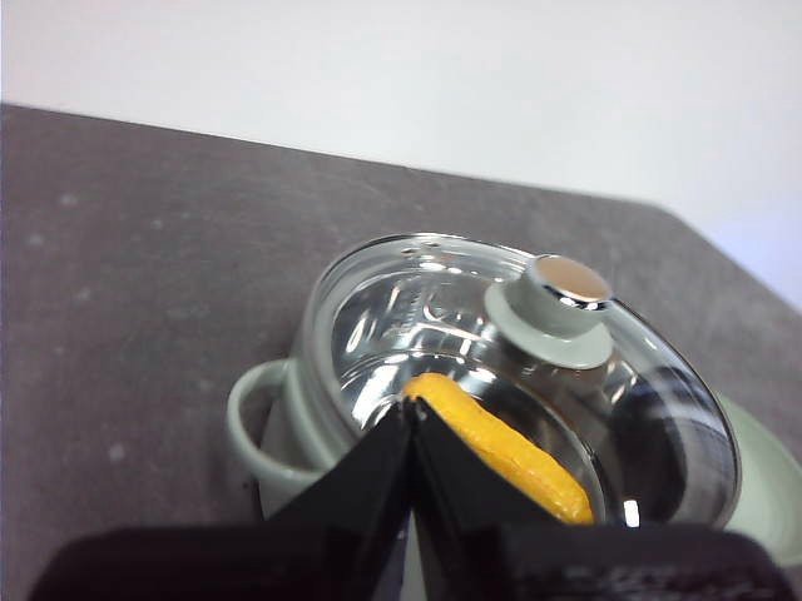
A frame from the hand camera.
After rotating the photo 90 degrees counterclockwise, is the yellow corn lower or higher than the steamer? Format: JSON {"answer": "higher"}
If the image were flipped left-to-right, on which side of the yellow corn would the steamer be, left or right? Format: JSON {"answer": "right"}
